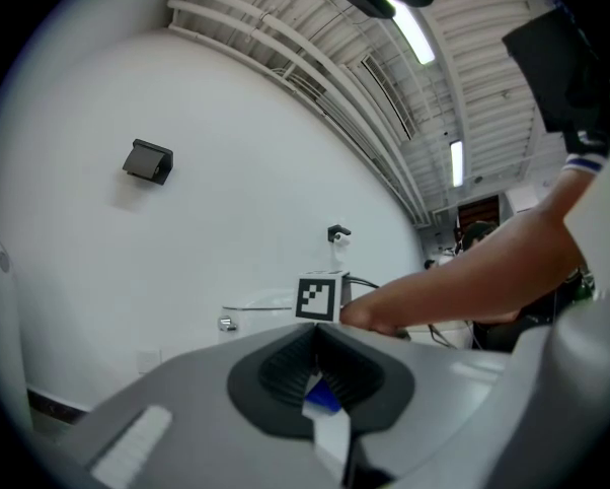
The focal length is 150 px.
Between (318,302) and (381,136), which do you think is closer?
(318,302)

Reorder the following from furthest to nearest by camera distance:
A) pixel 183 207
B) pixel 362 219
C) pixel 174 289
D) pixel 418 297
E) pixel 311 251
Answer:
pixel 362 219, pixel 311 251, pixel 183 207, pixel 174 289, pixel 418 297

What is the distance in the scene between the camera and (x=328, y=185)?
1.264m

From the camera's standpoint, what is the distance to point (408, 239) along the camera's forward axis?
9.809 ft

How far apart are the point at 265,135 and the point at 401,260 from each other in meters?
2.566

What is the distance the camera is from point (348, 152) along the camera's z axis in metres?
1.757

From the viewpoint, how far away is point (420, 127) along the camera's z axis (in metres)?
1.666

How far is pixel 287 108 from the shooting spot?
3.721ft

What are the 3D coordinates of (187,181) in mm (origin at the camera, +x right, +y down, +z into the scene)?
(-510, -276, 551)

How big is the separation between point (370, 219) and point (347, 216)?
1.763 ft

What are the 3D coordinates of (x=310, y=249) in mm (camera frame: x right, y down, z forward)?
(35, 29, 959)

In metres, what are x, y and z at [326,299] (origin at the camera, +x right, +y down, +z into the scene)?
(0.026, 0.066, 0.174)

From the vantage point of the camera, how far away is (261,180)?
817 millimetres

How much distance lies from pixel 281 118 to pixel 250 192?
2.685 feet

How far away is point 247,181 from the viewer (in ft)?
2.479

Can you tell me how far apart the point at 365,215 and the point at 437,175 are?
2.604 m

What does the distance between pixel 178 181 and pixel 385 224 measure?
7.540 ft

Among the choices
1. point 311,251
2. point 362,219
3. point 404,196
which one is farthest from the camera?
point 404,196

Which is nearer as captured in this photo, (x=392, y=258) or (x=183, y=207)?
(x=183, y=207)

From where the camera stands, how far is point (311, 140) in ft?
4.108

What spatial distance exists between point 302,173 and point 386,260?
4.917ft

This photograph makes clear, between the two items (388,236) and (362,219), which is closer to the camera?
(362,219)

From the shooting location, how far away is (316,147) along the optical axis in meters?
1.281
